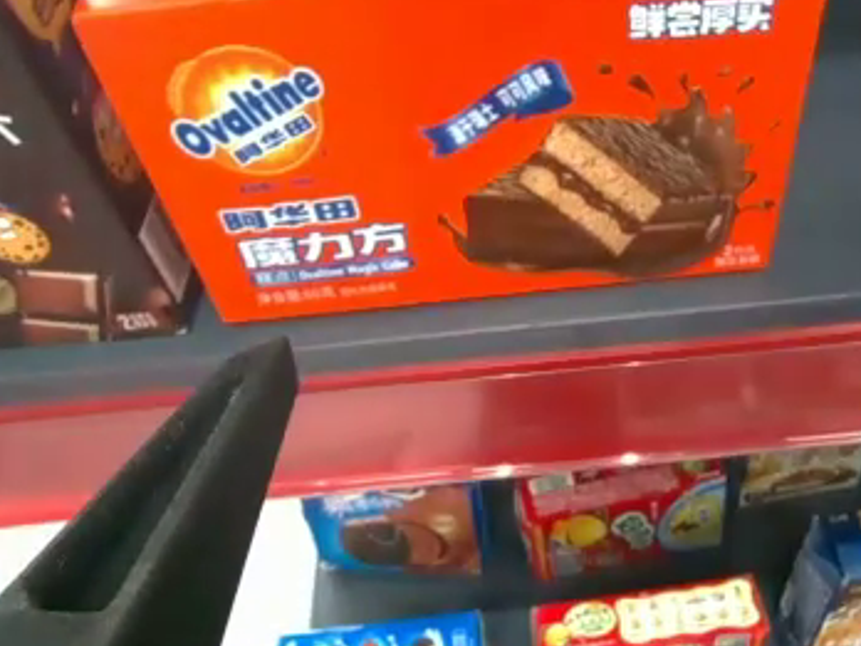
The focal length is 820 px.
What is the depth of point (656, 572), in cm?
61.2
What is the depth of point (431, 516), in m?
0.576
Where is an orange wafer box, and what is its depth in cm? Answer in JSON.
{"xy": [456, 127], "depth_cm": 20.2}
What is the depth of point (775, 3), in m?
0.183
